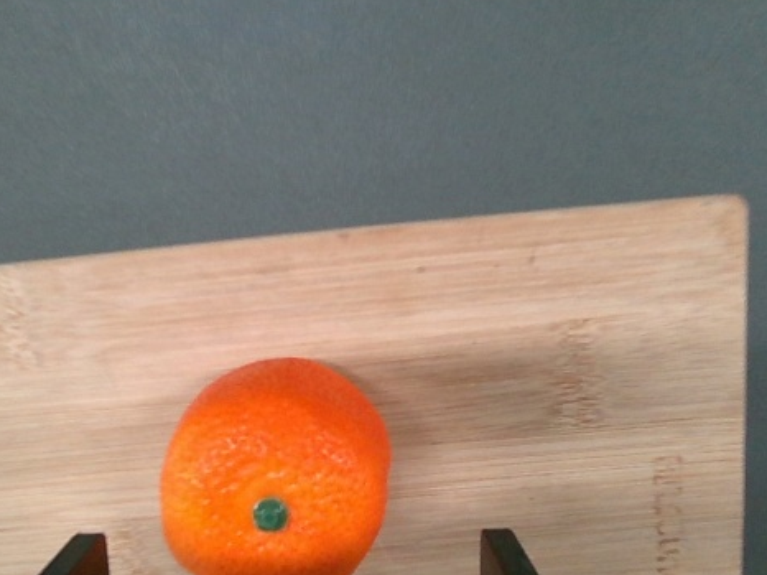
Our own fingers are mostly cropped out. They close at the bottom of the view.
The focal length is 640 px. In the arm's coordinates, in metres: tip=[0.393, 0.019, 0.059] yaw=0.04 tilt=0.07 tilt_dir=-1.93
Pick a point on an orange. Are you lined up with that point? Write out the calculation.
Orange: pixel (278, 448)
Where the gripper would land: (297, 570)
Offset right in the image ≈ -0.005 m
Offset up in the image ≈ 0.031 m
Image right, in the arm's axes = (cos(yaw), sin(yaw)) = (cos(0.04), sin(0.04)) = (0.999, 0.040)
Image up, in the arm's axes = (-sin(yaw), cos(yaw)) = (-0.040, 0.999)
Move = offset right * image right + offset up * image up = -0.005 * (0.999, 0.040) + 0.031 * (-0.040, 0.999) = (-0.006, 0.031) m
New position = tip + move = (0.393, 0.019) + (-0.006, 0.031) = (0.387, 0.050) m
Distance to move = sqrt((-0.006)^2 + 0.031^2) = 0.032 m
Lined up (within 0.02 m)? 0.032 >= 0.02, so no
